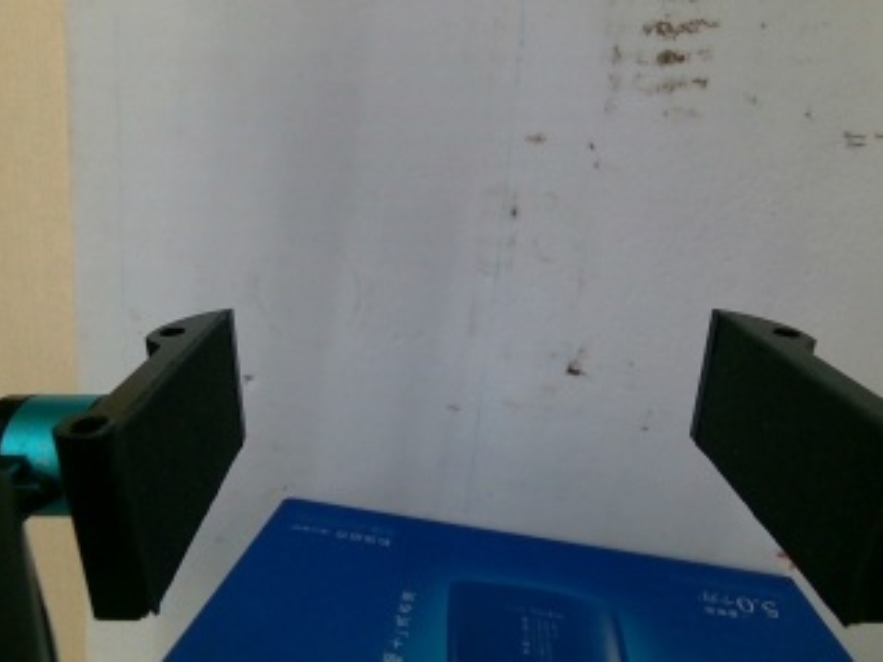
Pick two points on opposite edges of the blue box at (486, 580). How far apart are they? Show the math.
Real size ≈ 25.3 cm
Endpoints: (227, 580), (790, 580)
Size in pixels = 790 - 227 = 563 px
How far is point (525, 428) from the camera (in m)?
0.280
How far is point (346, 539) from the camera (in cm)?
27.2
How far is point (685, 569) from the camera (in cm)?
27.6
